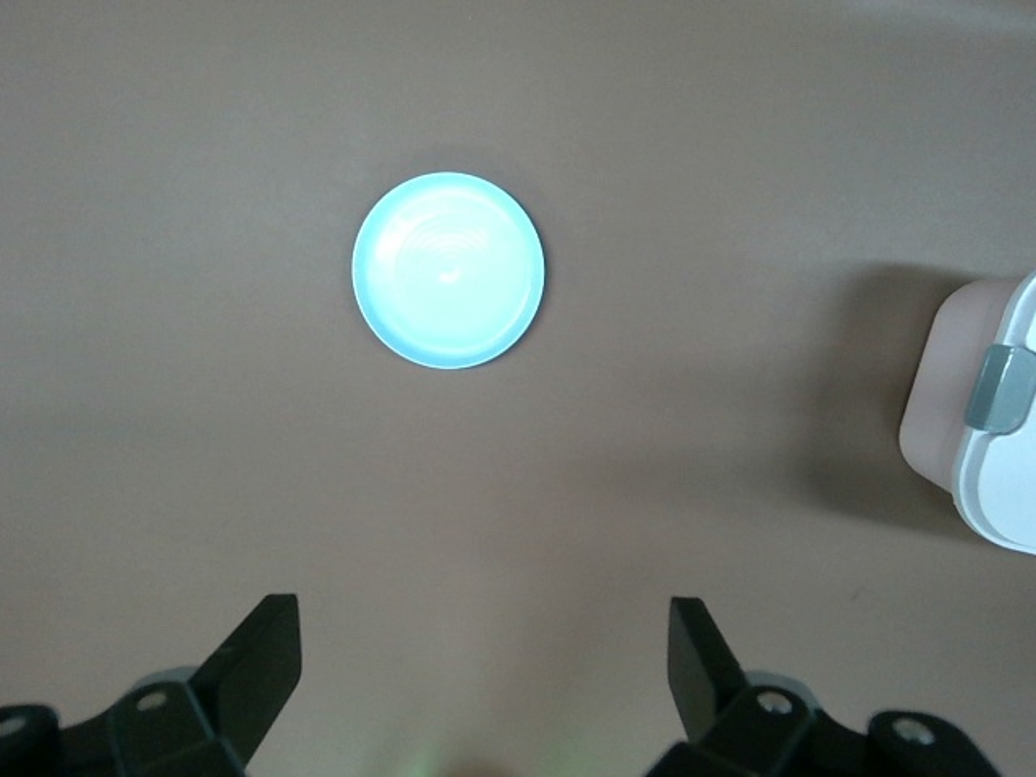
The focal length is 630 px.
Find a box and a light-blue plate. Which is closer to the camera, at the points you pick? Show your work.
Box: at (991, 424), depth ≈ 46.4 cm
Light-blue plate: at (449, 272), depth ≈ 61.1 cm
Compare the depths: 46.4 < 61.1
Answer: box
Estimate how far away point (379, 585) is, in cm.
67.7
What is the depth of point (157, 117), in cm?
60.5
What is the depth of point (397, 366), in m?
0.635
